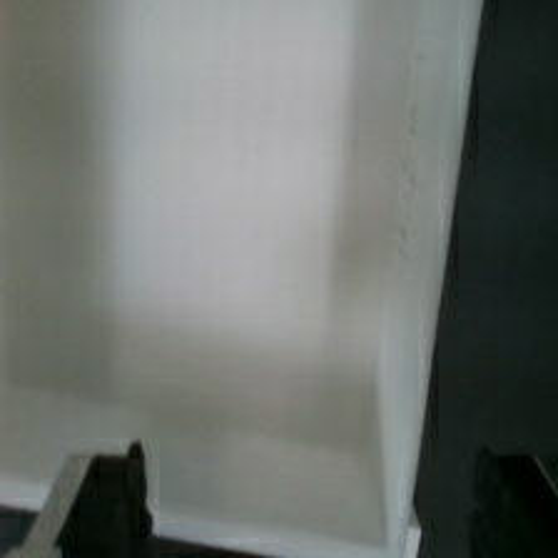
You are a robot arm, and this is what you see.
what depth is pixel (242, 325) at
21.4 cm

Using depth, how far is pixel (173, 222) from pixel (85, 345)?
6.2 cm

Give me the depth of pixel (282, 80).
19.5 cm

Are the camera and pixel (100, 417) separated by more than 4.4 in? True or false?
True

